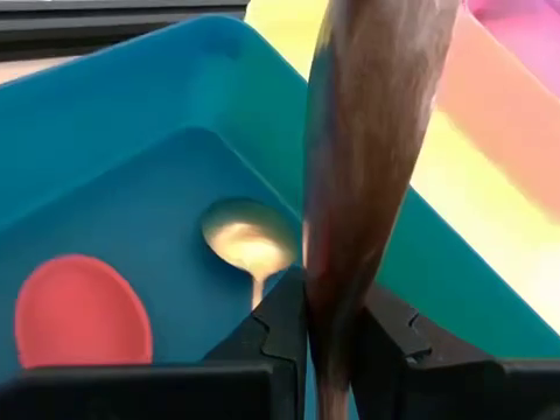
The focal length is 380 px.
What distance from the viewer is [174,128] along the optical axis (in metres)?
0.212

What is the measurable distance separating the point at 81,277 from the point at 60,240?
1.04 inches

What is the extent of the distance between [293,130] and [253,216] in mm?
50

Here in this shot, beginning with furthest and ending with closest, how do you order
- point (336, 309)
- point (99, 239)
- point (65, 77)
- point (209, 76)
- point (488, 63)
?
point (488, 63) → point (209, 76) → point (99, 239) → point (65, 77) → point (336, 309)

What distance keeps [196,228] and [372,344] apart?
0.139 meters

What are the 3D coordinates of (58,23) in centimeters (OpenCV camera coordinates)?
(-11.8, -10.0, 20.1)

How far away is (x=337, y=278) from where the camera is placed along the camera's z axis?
0.068 metres

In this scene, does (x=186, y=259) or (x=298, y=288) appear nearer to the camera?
(x=298, y=288)

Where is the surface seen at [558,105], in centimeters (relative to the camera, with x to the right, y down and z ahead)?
(20.7, -7.8, 27.8)

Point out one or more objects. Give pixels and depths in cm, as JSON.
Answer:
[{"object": "red spoon", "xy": [81, 309], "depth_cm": 14.7}, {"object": "tan spoon", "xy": [244, 238], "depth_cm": 19.0}, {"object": "brown spoon", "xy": [373, 139], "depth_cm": 5.4}]

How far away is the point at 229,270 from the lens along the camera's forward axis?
19.1 centimetres

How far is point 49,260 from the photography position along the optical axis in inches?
6.42

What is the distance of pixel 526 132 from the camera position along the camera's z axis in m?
0.301

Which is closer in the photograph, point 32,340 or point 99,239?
point 32,340

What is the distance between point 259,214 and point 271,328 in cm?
13.4

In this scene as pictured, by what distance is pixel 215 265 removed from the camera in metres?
0.189

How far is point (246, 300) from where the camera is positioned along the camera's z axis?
0.187m

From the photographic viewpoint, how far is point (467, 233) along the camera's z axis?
27.0 centimetres
